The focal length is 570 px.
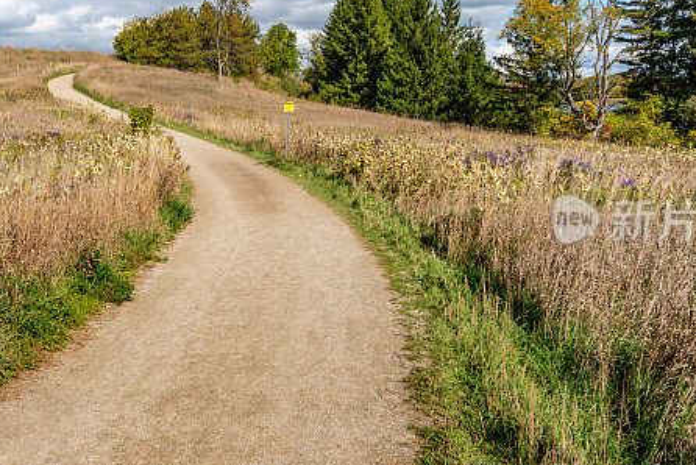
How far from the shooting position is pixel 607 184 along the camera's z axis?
10837 millimetres

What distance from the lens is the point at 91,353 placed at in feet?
17.9

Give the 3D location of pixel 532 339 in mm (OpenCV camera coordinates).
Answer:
(1844, 1085, 6124)

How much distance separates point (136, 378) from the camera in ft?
16.4

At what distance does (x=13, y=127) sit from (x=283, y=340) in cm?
1641

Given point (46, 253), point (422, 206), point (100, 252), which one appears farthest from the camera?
point (422, 206)

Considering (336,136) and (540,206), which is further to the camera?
(336,136)

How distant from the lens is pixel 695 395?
4.55m

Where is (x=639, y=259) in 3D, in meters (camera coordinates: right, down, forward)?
(3.15, 0.29, 6.75)

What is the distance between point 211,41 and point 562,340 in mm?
66722

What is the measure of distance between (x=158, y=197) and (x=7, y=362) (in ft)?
21.5

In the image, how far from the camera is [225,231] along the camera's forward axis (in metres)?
10.5

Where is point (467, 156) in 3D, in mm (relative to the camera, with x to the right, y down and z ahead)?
(2648, -1751, 13410)

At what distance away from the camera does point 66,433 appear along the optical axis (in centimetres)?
408

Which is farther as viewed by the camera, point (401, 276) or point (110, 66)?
point (110, 66)

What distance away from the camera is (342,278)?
8115mm

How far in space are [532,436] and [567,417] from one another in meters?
0.60

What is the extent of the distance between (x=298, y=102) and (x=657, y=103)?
26.7 m

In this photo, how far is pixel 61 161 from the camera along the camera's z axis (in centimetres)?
1072

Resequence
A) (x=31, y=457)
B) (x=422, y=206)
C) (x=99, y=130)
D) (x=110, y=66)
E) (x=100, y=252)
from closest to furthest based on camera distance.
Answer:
(x=31, y=457), (x=100, y=252), (x=422, y=206), (x=99, y=130), (x=110, y=66)

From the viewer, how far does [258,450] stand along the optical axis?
13.3 feet

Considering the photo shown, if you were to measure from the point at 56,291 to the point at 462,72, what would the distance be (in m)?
47.2

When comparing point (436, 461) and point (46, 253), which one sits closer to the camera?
point (436, 461)
